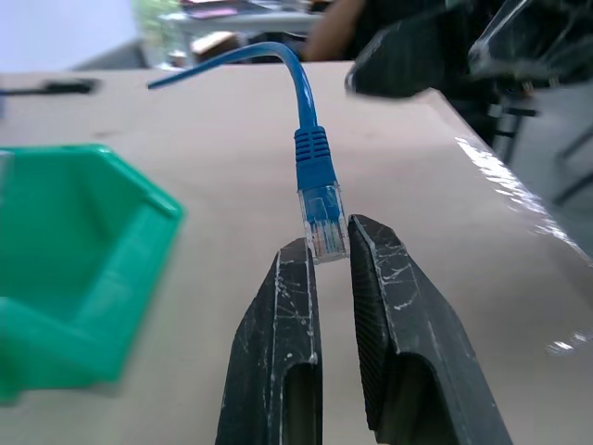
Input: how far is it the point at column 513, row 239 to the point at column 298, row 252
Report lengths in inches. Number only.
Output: 8.2
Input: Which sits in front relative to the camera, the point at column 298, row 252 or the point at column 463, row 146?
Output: point at column 298, row 252
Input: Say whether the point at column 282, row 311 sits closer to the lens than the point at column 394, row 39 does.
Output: Yep
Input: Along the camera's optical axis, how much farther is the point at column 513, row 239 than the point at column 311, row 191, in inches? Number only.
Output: 5.1
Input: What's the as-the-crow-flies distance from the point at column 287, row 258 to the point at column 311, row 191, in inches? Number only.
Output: 1.3
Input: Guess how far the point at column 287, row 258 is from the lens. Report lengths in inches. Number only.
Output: 3.2
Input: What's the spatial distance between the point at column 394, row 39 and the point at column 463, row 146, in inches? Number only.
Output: 9.3
